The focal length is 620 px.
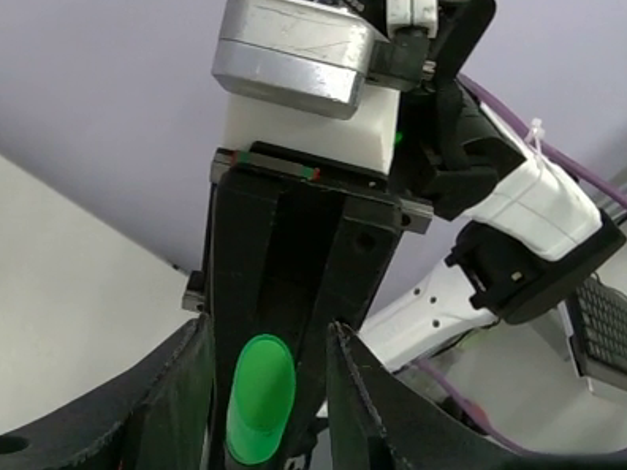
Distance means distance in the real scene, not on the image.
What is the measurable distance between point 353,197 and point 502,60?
626 millimetres

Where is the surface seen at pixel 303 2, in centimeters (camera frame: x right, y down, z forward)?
(-0.3, -6.2, 16.9)

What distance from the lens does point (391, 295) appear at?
0.955 m

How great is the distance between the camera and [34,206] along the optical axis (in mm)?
734

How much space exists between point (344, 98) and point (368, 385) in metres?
0.091

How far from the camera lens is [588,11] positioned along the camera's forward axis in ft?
2.404

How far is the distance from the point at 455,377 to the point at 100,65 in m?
0.813

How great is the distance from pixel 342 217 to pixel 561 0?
2.121 feet

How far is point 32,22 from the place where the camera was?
0.726 m

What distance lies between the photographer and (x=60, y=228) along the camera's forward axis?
0.742 meters

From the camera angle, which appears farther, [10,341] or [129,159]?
[129,159]

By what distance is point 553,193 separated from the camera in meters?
0.423

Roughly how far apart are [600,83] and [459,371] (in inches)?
22.86

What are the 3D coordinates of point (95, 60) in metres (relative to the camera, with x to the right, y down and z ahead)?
(-0.266, -0.212, 0.754)

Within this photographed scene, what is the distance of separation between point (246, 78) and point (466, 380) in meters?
1.089

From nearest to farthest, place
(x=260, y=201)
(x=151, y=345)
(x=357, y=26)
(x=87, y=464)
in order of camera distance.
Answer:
(x=87, y=464) → (x=357, y=26) → (x=260, y=201) → (x=151, y=345)

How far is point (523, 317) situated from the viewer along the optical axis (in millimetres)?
524

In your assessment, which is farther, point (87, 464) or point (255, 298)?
point (255, 298)

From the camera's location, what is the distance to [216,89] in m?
0.775

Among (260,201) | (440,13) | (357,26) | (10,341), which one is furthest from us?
(10,341)

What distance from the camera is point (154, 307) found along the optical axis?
0.770 meters

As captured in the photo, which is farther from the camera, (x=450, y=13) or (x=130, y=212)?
(x=130, y=212)

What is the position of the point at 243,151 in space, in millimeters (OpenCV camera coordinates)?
(-25, -30, 222)
